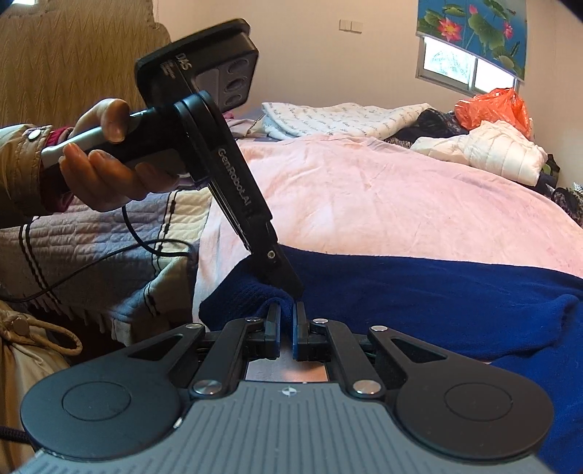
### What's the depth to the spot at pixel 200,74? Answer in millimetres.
around 139 mm

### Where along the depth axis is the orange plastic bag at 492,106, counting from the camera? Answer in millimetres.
around 810 mm

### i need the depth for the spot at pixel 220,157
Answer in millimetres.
around 138 mm

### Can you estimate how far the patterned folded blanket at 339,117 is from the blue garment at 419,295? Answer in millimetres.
around 909 mm

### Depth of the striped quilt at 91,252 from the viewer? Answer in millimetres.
around 303 mm

